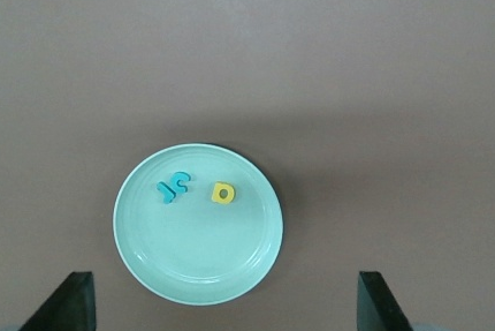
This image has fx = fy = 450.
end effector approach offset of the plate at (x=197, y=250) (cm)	36.8
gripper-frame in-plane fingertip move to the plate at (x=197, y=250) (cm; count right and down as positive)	-6.1, 13.9
